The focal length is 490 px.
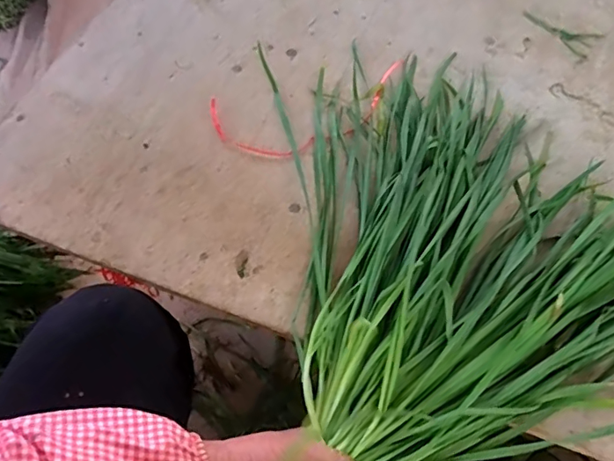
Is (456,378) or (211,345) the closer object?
(456,378)

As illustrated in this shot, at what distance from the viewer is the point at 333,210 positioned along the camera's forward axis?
0.473 m

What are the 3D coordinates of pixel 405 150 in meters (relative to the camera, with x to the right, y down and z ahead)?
(0.096, -0.078, 0.478)

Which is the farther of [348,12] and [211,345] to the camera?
[211,345]

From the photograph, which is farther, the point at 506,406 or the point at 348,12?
the point at 348,12

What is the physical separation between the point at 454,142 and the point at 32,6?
1098mm

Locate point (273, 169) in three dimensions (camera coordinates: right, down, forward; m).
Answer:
(-0.034, -0.062, 0.497)

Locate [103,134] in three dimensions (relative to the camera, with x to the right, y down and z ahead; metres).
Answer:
(-0.210, -0.099, 0.507)

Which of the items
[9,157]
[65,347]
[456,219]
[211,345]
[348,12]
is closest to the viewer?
[65,347]

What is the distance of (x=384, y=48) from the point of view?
23.34 inches

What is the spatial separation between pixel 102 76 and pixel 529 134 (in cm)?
47.3

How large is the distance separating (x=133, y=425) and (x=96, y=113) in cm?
33.0

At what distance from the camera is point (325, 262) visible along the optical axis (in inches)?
17.45

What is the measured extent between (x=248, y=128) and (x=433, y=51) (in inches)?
9.98

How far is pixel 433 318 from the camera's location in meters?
0.388

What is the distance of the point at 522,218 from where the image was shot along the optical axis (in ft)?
1.565

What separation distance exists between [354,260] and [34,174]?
12.74 inches

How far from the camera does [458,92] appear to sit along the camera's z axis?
0.556 m

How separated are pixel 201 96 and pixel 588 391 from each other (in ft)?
1.491

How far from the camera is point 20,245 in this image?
811 mm

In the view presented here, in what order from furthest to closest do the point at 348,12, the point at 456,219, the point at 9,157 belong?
the point at 348,12, the point at 9,157, the point at 456,219

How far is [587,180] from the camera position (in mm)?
493

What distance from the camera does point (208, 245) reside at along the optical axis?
1.488 ft
